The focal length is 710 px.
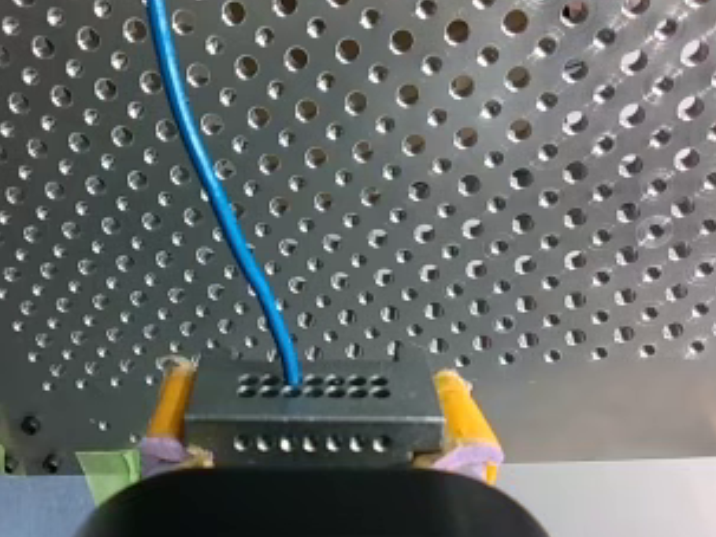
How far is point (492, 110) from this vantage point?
0.281 meters

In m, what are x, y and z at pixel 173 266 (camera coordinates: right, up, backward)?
(-0.086, 0.001, -0.328)

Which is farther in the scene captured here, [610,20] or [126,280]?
[126,280]

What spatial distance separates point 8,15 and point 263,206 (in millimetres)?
125

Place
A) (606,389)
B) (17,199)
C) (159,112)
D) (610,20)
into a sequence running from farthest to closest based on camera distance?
(606,389)
(17,199)
(159,112)
(610,20)

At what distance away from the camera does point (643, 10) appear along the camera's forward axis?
257 mm

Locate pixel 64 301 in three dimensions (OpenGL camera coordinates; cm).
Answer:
(-14.7, -1.7, -34.8)

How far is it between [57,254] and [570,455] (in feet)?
0.893

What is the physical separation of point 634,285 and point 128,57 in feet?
0.751

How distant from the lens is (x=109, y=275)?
334mm

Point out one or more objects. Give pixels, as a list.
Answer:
- connector [310,417]

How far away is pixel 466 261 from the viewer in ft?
1.029

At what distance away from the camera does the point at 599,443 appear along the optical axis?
36.0 cm

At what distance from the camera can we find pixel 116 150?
0.299 metres

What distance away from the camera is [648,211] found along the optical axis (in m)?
0.295

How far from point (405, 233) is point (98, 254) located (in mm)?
144

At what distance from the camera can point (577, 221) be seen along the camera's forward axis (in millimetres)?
302

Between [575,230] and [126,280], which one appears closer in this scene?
[575,230]
